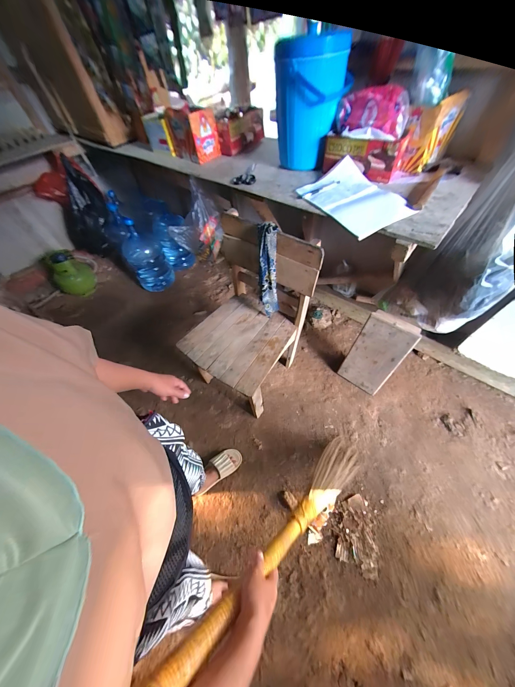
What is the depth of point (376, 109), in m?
0.639
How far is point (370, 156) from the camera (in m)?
0.707
